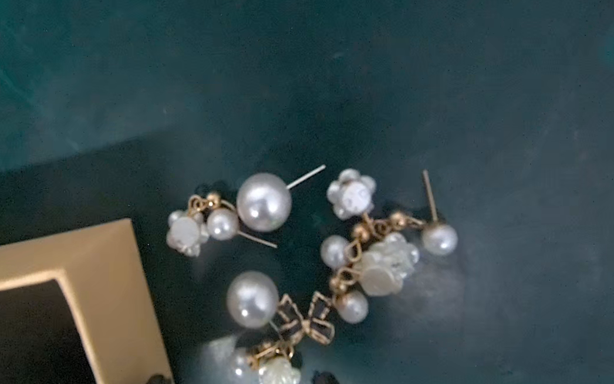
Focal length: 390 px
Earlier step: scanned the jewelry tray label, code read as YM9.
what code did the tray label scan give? YM9
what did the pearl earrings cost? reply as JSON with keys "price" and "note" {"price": null, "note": "can't tell the price from a photo"}
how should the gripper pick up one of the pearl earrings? Grip it lightly by the large pearl and avoid bending the thin metal post.
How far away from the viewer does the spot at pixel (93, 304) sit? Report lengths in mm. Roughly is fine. 79 mm
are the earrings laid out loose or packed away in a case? laid out loose
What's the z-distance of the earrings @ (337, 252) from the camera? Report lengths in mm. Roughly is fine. 109 mm
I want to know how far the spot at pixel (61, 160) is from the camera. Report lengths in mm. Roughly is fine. 104 mm
